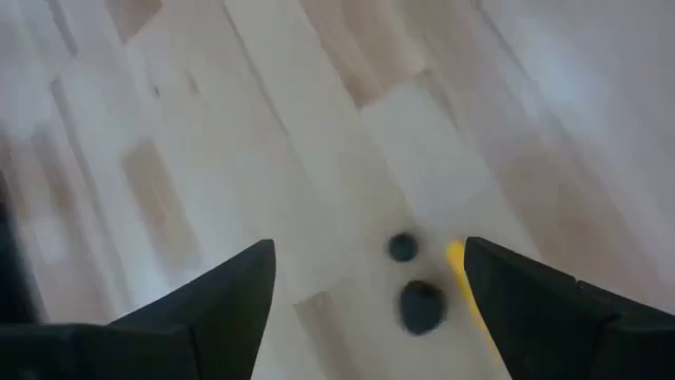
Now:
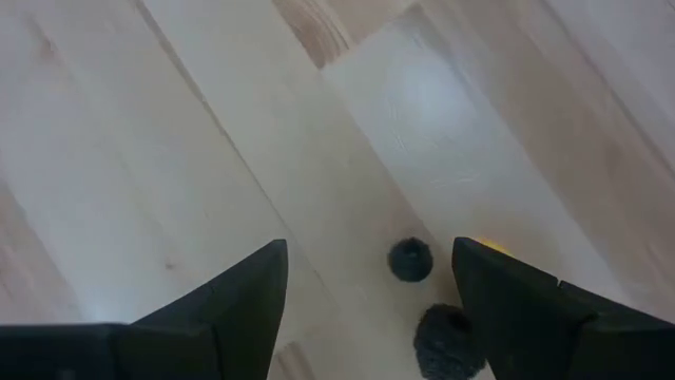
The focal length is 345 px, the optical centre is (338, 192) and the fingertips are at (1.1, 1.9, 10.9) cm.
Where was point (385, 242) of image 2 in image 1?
[386, 233]
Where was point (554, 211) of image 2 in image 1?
[510, 227]
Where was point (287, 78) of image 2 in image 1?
[336, 114]
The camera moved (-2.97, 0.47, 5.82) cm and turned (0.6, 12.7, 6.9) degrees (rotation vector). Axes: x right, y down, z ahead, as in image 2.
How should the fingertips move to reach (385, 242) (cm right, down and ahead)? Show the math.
Same point in image 1: (386, 233)
Lens distortion: small
Corrected for the turn = (386, 233) rotated by (-0.6, -12.7, -6.9) degrees = (314, 235)
Shift in x = 314 − 385 = -71 px
Pixels from centre = 314 − 338 = -24 px
Depth = (focal length × move right − pixels from centre × move ahead) / shift = (345 × (-2.97) − (-24) × 5.82) / (-71) = (-1024.65 − (-139.68)) / (-71) = -884.97 / (-71) = 12.5 cm
Right of the camera = (x − centre x) × depth / focal length = (385 − 338) × 12.5 / 345 = 1.7 cm
Down from the camera = (y − centre y) × depth / focal length = (242 − 192) × 12.5 / 345 = 1.8 cm
From the fingertips = (right, down, depth) − fingertips = (1.7, 1.8, 12.5) − (1.1, 1.9, 10.9) = (0.6, -0.1, 1.6) cm
Would the fingertips close on that exact spot? maybe
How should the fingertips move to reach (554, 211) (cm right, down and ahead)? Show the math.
Same point in image 1: (510, 227)
Lens distortion: small
Corrected for the turn = (510, 227) rotated by (-0.6, -12.7, -6.9) degrees = (426, 213)
Shift in x = 426 − 554 = -128 px
Pixels from centre = 426 − 338 = 88 px
Depth = (focal length × move right − pixels from centre × move ahead) / shift = (345 × (-2.97) − 88 × 5.82) / (-128) = (-1024.65 − 512.16) / (-128) = -1536.81 / (-128) = 12.0 cm
Right of the camera = (x − centre x) × depth / focal length = (554 − 338) × 12.0 / 345 = 7.5 cm
Down from the camera = (y − centre y) × depth / focal length = (211 − 192) × 12.0 / 345 = 0.7 cm
From the fingertips = (right, down, depth) − fingertips = (7.5, 0.7, 12.0) − (1.1, 1.9, 10.9) = (6.4, -1.2, 1.1) cm
Would the fingertips close on that exact spot? no
